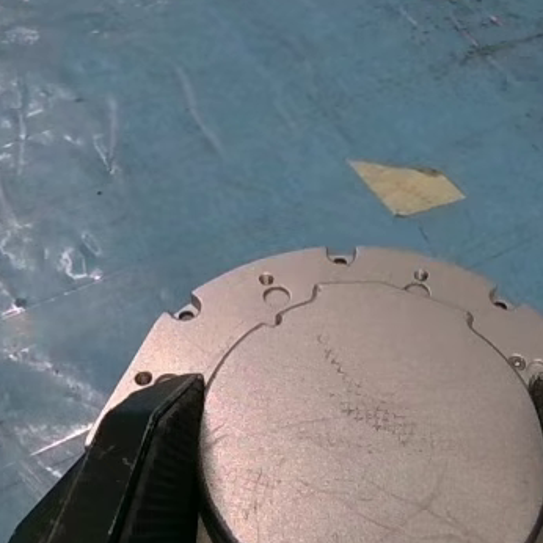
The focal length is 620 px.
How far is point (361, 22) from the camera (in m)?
0.242
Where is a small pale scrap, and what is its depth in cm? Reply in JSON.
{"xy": [410, 192], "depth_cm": 18.9}
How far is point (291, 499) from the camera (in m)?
0.088
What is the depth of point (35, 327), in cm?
15.2
